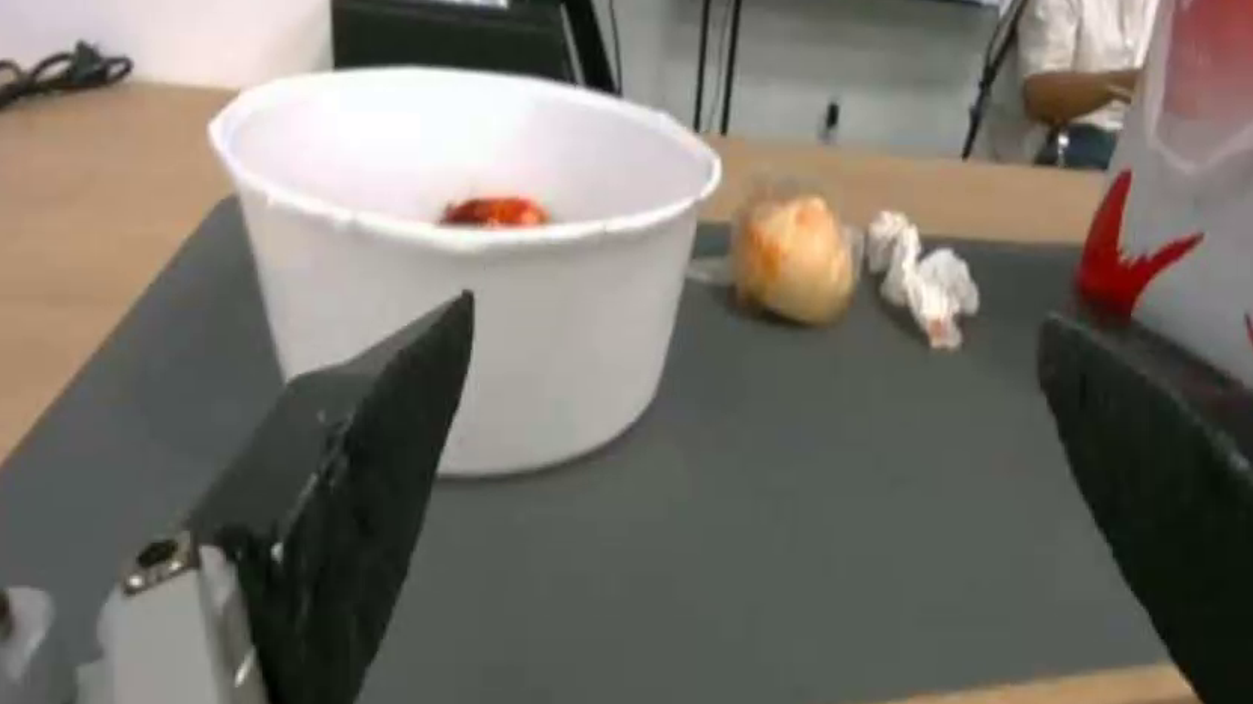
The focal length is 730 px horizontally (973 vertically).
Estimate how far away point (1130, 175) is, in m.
0.55
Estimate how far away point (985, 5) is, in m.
3.05
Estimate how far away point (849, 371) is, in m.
0.45
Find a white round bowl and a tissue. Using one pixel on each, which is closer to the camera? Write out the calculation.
White round bowl: pixel (347, 162), depth ~ 41.5 cm
Tissue: pixel (935, 287), depth ~ 51.2 cm
Comparison: 41.5 < 51.2
Closer: white round bowl
